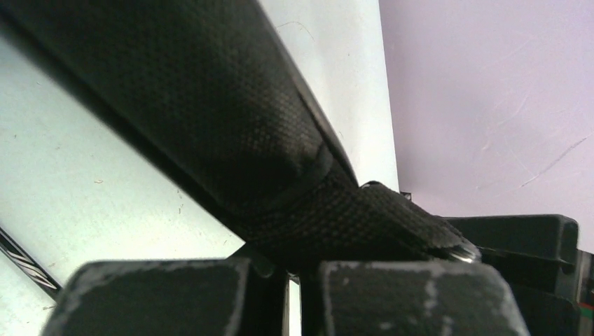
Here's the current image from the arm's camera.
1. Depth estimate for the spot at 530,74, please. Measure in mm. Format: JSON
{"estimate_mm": 504}
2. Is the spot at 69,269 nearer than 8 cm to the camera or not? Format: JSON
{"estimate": false}
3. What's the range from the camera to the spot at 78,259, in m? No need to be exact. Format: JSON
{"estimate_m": 0.19}
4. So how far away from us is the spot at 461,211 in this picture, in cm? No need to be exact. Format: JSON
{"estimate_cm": 70}
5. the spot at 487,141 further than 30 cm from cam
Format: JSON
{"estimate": true}
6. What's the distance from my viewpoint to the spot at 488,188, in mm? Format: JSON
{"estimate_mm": 637}
